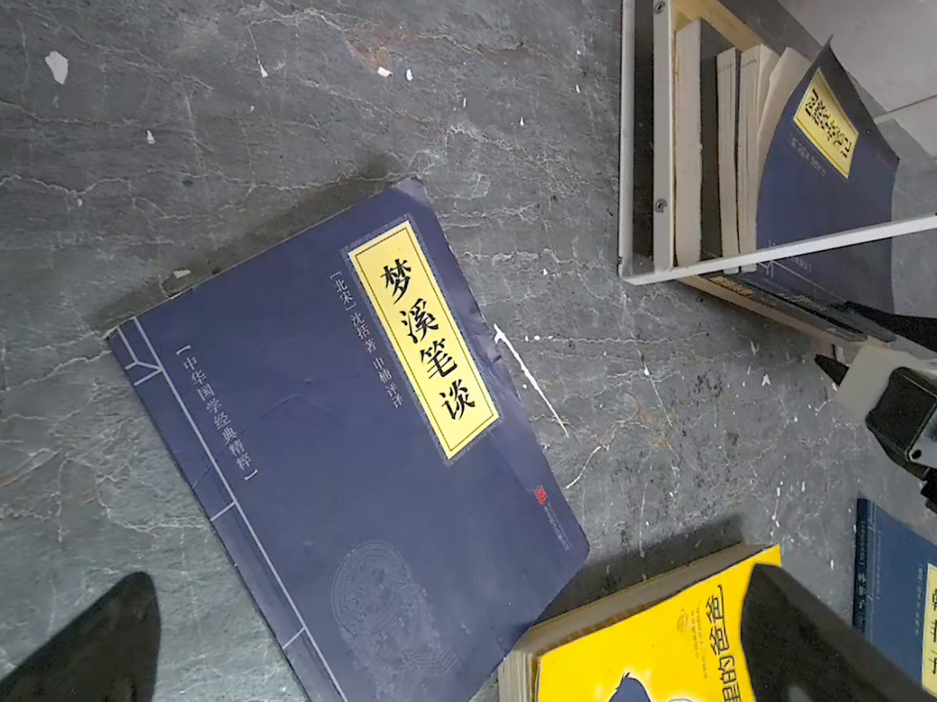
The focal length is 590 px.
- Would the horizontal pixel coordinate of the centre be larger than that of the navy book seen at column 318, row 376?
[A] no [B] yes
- [B] yes
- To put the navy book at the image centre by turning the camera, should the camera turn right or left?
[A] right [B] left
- [B] left
